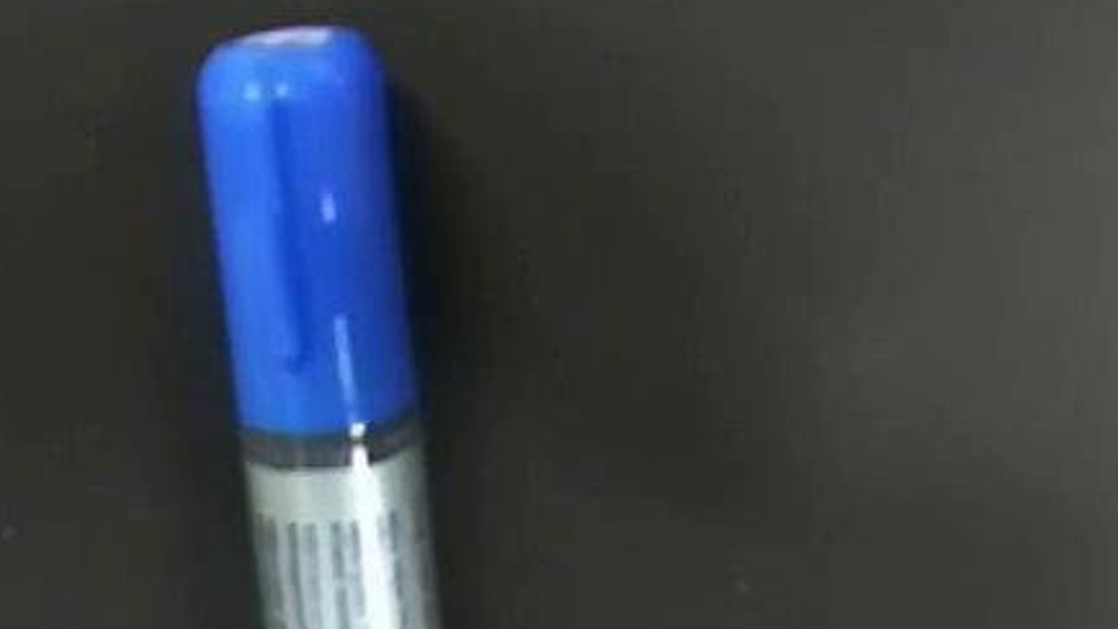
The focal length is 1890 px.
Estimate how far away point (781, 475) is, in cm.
19.9
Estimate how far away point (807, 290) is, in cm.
19.1
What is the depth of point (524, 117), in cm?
18.5
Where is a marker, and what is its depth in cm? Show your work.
Location: (297, 150)
Endpoints: (262, 576), (429, 559)
Size in pixels = sqrt((429 - 262)^2 + (576 - 559)^2) = 168 px
True size ≈ 1.6 cm
Depth = focal length * true size / size in pixels = 1890 * 1.6 / 168 = 18.0 cm
